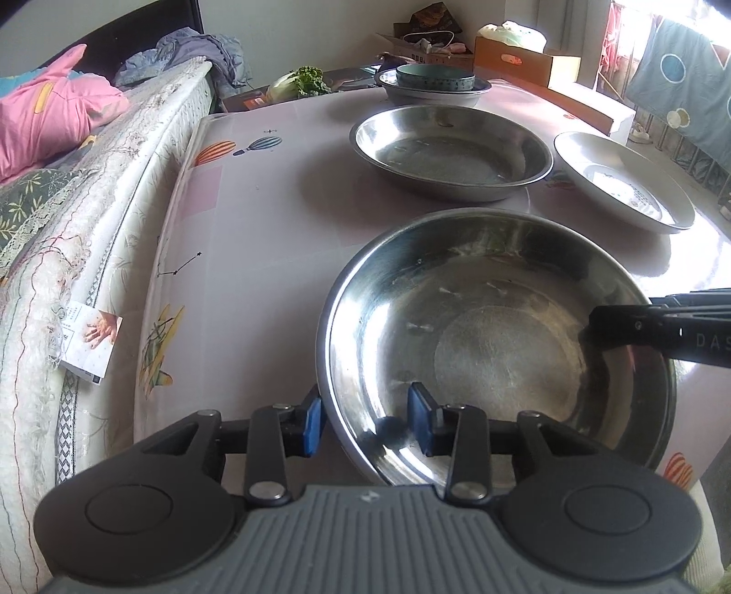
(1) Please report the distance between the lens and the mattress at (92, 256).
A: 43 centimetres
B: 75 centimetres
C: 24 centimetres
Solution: C
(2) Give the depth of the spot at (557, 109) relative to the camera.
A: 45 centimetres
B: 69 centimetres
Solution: A
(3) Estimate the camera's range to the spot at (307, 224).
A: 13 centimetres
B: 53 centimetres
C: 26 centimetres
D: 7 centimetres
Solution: C
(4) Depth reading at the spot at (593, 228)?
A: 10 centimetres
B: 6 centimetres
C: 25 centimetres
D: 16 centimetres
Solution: C
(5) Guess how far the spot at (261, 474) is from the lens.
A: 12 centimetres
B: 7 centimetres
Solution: B
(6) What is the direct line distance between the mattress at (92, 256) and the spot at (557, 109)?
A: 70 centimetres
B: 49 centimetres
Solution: A
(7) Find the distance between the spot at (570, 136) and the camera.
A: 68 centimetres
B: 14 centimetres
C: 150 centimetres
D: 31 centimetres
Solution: D
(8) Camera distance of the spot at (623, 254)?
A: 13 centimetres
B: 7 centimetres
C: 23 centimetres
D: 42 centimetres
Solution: C
